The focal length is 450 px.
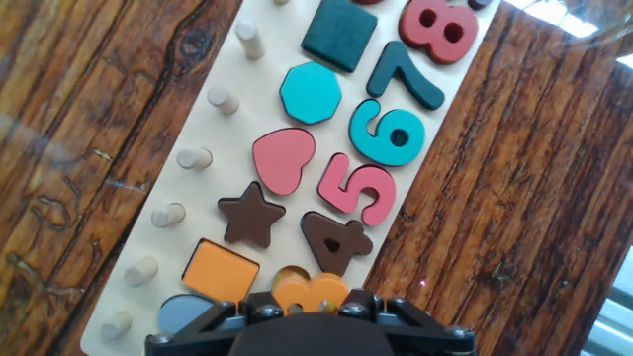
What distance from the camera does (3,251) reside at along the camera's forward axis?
279mm

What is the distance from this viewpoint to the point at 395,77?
0.909 ft

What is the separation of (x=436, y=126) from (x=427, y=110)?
1.1 cm

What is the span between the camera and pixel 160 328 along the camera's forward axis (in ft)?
0.90

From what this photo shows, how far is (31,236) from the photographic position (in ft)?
0.92

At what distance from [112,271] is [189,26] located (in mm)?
159

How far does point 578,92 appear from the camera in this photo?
295 mm

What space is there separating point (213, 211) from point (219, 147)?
1.54 inches

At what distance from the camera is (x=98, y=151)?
281mm

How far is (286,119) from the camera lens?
0.28 meters

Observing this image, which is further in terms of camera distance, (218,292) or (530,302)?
(530,302)

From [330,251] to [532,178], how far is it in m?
0.14

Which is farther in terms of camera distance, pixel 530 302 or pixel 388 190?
pixel 530 302

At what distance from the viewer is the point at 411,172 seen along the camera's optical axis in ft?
0.92

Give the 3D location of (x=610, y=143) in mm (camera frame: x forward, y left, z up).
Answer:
(297, -193, 20)

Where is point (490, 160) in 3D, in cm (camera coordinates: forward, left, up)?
(29.4, -11.2, 0.9)

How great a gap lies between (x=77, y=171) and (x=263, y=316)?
206 mm

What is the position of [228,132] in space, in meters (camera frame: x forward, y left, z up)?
(0.274, 0.056, 0.026)

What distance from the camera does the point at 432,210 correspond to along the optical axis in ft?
0.96

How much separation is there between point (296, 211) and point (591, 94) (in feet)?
0.68
